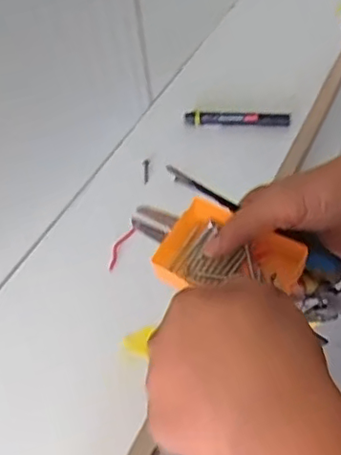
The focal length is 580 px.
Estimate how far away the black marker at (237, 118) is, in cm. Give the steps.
Edge pixels: (183, 118), (290, 119)
True span across the line of sight ≈ 12.9 cm
Apparent span = √((290 − 183)² + (119 − 118)²) = 107 px
Distance = focal length × true span ÷ apparent span = 580 × 12.9 ÷ 107 = 69.9 cm
